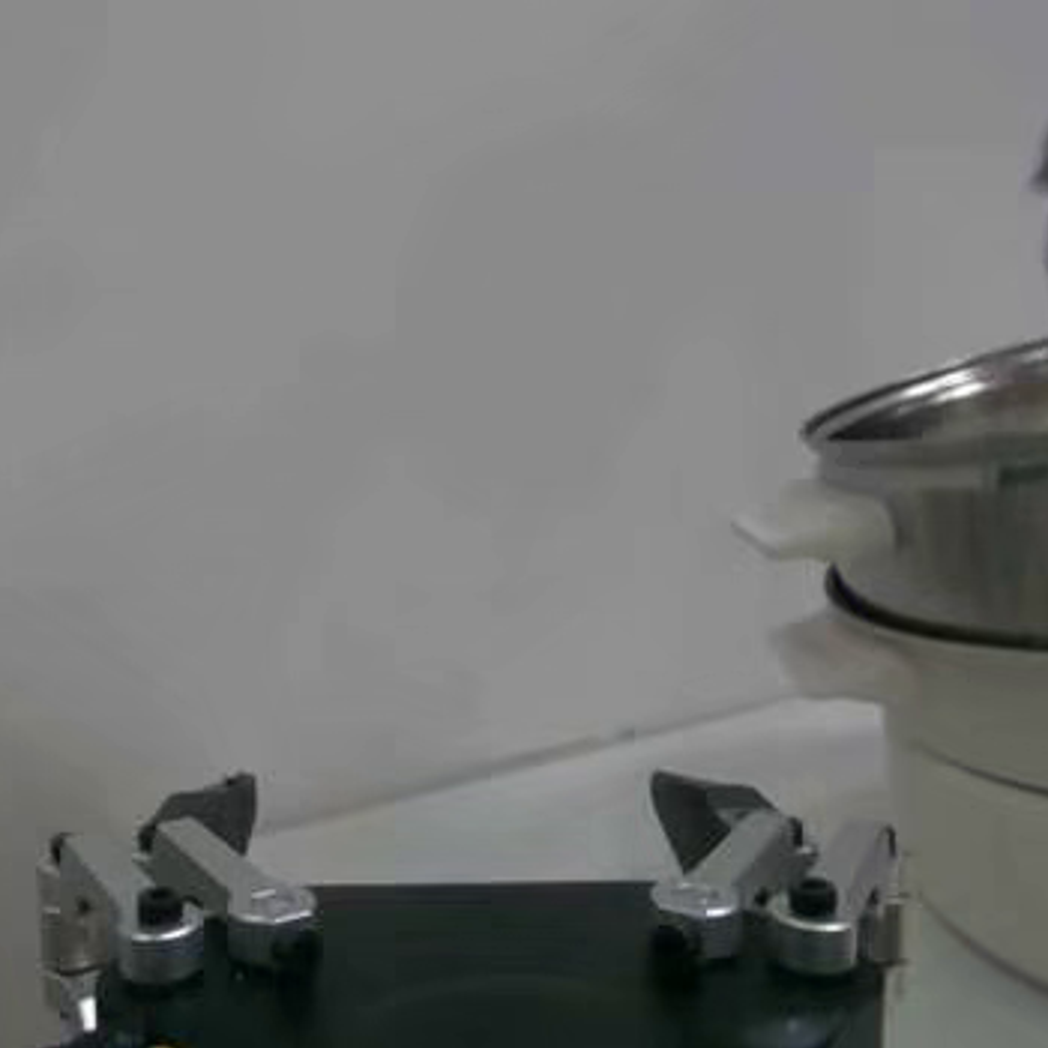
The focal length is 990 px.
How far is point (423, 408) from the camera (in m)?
0.691
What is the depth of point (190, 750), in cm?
74.2
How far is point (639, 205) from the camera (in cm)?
66.2
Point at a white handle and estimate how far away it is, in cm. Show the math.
Location: (824, 525)
Edge pixels: (735, 522), (890, 522)
Size in pixels = 890 - 735 = 155 px
Real size ≈ 6.1 cm
Depth = focal length × real size / size in pixels = 990 × 6.1 / 155 = 39.0 cm
